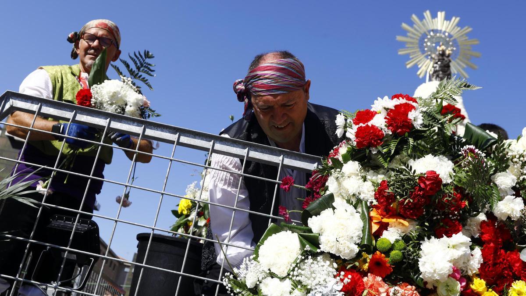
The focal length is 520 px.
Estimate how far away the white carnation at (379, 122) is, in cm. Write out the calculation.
Opposite edges: (368, 124), (387, 124)
True size ≈ 9.1 cm
Size in the image = 387 − 368 = 19 px
Distance from the camera = focal length × true size / size in the image = 520 × 9.1 / 19 = 249.1 cm
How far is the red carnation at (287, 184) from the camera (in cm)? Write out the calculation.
Opposite edges: (291, 176), (282, 189)
True size ≈ 7.7 cm
Size in the image = √((291 − 282)² + (189 − 176)²) = 16 px
Distance from the camera = focal length × true size / size in the image = 520 × 7.7 / 16 = 250.2 cm
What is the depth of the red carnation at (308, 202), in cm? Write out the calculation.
Opposite edges: (303, 209), (316, 198)
True size ≈ 8.4 cm
Size in the image = √((316 − 303)² + (209 − 198)²) = 17 px
Distance from the camera = focal length × true size / size in the image = 520 × 8.4 / 17 = 256.9 cm
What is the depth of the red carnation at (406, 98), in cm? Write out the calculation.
Opposite edges: (391, 97), (417, 101)
True size ≈ 13.2 cm
Size in the image = √((417 − 391)² + (101 − 97)²) = 26 px
Distance from the camera = focal length × true size / size in the image = 520 × 13.2 / 26 = 264.0 cm
